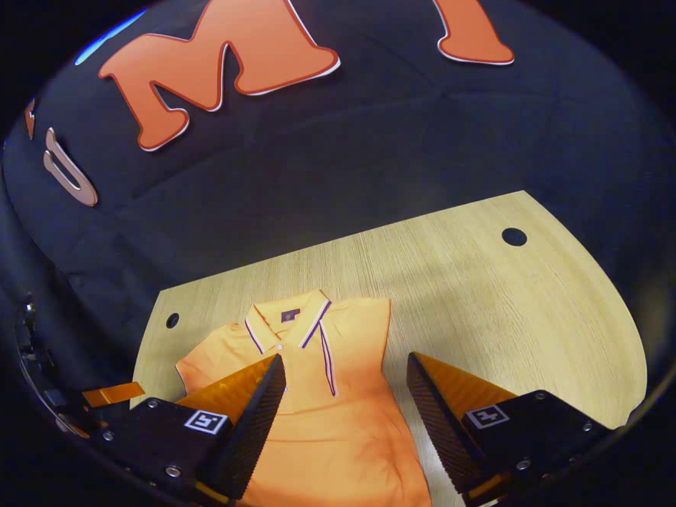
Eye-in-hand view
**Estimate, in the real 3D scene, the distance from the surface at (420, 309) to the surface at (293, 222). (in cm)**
approx. 31.5 cm

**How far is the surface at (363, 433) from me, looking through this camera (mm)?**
approx. 242 mm

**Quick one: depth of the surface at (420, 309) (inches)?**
approx. 14.6 in

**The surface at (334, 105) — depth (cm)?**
approx. 30.1 cm

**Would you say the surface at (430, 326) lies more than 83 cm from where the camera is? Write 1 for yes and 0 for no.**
0

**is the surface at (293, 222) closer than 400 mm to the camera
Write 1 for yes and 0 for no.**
0

